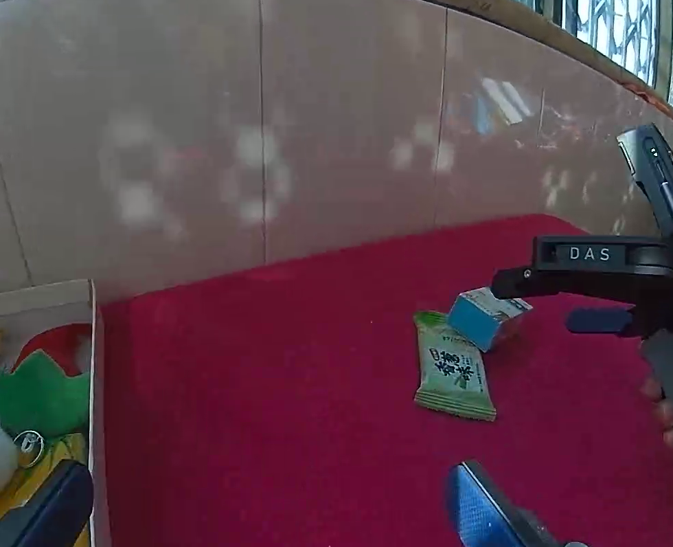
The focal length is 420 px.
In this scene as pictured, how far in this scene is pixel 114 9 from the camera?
218mm

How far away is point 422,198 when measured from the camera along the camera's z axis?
447mm

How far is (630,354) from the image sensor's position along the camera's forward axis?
0.998ft

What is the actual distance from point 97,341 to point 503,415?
0.25 m

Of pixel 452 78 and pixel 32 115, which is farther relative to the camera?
pixel 452 78

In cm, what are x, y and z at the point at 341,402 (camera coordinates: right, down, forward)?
(0.4, 7.4, 23.8)

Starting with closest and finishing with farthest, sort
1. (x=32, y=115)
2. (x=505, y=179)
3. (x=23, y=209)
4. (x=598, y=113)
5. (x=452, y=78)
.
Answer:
(x=32, y=115) < (x=23, y=209) < (x=452, y=78) < (x=505, y=179) < (x=598, y=113)

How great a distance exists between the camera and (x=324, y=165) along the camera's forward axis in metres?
0.36

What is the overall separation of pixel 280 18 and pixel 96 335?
26.6 cm

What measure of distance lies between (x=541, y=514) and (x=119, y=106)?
0.36 meters

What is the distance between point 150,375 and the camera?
240mm

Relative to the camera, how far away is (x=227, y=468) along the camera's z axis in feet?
0.62

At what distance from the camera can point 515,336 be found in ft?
1.02

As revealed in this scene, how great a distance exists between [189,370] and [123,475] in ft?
0.28

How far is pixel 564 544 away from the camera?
0.216ft

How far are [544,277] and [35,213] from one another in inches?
12.64

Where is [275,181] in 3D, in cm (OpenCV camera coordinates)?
(-4.9, -7.8, 34.5)

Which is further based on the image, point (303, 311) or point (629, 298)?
point (303, 311)

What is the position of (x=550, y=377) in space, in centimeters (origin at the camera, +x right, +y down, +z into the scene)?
(15.7, 6.8, 27.2)

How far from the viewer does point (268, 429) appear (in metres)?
0.21

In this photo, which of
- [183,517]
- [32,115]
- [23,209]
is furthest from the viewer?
[23,209]

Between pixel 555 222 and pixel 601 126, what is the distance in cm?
26.1

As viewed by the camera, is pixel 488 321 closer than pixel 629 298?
No
